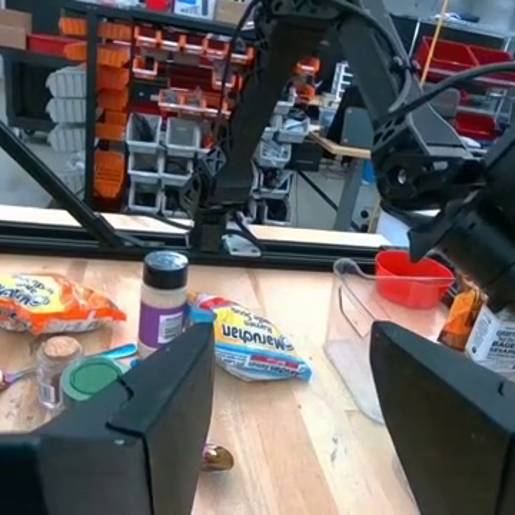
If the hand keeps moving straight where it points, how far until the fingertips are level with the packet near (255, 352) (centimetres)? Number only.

29.8

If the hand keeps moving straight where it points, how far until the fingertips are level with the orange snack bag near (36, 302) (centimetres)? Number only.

31.7

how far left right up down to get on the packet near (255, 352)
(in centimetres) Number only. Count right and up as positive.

(-0.2, -19.1)

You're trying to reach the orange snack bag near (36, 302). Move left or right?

left

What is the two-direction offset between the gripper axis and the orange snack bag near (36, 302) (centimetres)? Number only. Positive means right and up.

(-22.1, -14.6)

